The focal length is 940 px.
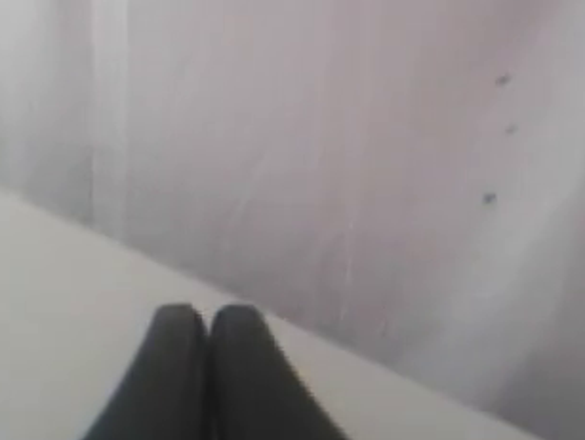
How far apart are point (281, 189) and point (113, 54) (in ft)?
0.917

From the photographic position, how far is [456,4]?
0.827 meters

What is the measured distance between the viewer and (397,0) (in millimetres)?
858

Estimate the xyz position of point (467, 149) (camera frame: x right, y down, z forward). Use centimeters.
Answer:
(15.6, -6.4, 86.6)

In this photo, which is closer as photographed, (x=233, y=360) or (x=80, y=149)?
(x=233, y=360)

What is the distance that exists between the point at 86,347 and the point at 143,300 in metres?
0.099

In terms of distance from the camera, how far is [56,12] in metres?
1.151

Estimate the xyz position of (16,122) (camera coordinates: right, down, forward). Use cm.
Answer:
(-38.1, -13.3, 126.2)

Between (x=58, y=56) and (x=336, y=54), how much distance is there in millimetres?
431

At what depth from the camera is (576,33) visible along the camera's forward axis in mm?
774

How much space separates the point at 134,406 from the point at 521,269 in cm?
80.2

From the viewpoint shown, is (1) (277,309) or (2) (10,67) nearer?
(1) (277,309)

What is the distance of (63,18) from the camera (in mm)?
1144

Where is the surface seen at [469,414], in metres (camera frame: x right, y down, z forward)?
(0.144, 0.159, 0.822)

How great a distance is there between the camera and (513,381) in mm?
902

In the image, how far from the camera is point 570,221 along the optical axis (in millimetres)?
824

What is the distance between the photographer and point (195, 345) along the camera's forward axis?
105 mm

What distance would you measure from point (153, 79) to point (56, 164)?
23.7 centimetres

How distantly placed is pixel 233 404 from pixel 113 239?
1129mm

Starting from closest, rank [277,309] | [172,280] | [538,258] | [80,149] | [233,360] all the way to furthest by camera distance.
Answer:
[233,360] < [538,258] < [172,280] < [277,309] < [80,149]

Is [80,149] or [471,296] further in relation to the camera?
[80,149]

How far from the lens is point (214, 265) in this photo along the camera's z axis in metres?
1.103

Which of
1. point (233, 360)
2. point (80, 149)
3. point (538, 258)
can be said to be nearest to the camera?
point (233, 360)
